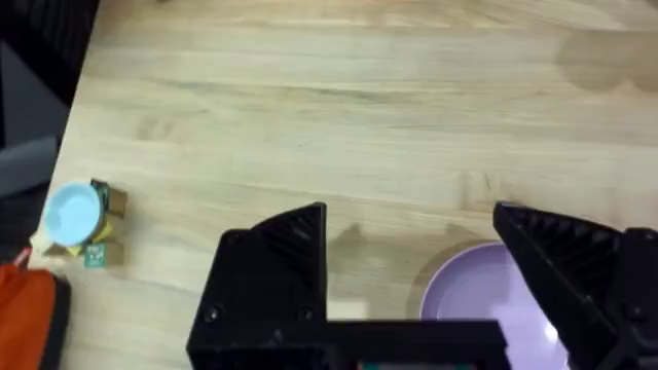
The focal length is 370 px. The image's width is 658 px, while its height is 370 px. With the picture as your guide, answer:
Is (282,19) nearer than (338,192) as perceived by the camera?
No

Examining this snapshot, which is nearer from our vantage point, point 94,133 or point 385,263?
point 385,263

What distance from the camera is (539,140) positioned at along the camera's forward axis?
0.434 metres

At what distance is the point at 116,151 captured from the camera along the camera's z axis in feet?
1.735

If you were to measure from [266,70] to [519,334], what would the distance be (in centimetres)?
44.3

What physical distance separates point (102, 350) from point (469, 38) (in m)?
0.608

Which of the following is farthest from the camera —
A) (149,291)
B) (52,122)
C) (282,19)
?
(52,122)

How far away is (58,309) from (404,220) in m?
0.444

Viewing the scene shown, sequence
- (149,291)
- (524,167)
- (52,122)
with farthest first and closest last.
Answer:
(52,122), (149,291), (524,167)

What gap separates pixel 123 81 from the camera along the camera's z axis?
0.554 metres

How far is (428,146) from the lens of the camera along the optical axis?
0.454 metres

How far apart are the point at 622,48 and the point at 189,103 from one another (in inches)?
21.67

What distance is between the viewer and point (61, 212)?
0.461 metres

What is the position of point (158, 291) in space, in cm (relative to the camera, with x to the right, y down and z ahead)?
(-21.1, 12.9, 47.2)

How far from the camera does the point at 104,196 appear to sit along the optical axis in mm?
474

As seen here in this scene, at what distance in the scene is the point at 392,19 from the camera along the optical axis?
19.76 inches

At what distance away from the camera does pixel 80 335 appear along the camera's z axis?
477mm

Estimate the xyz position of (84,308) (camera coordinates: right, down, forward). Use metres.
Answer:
(-0.312, 0.155, 0.483)

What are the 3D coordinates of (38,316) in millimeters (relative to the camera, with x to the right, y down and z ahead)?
(-341, 151, 444)

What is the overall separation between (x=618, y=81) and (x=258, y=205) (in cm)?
45.1

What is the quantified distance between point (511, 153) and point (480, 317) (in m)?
0.189

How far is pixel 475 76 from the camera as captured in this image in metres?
0.464

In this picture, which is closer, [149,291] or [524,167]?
[524,167]
